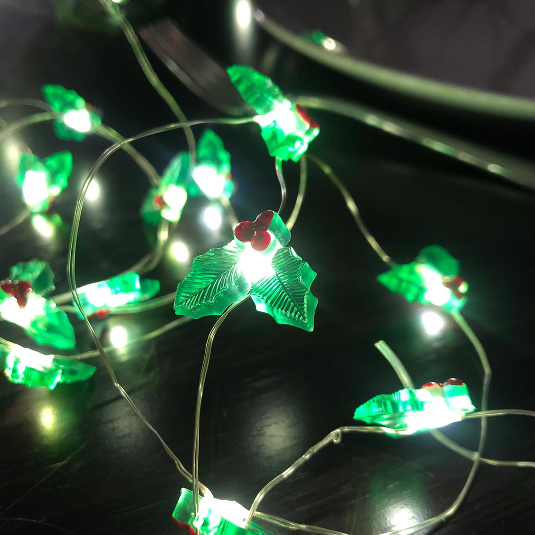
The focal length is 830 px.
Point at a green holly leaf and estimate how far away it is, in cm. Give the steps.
Position in the image: (287, 291)
Endpoints: (280, 249), (295, 326)
Apparent size = √((295 − 280)² + (326 − 249)²) = 78 px
Actual size ≈ 1.5 cm
Depth = focal length × actual size ÷ apparent size = 830 × 1.5 ÷ 78 = 16.0 cm
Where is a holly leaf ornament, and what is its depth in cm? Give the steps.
Position in the image: (251, 275)
Endpoints: (179, 284), (314, 272)
Apparent size = √((314 − 179)² + (284 − 272)²) = 136 px
Actual size ≈ 2.7 cm
Depth = focal length × actual size ÷ apparent size = 830 × 2.7 ÷ 136 = 16.5 cm
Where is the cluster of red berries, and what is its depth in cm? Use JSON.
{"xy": [444, 383], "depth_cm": 17.9}
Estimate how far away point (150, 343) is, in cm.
20.9
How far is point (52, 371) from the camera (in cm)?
19.0
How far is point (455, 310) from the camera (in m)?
0.215
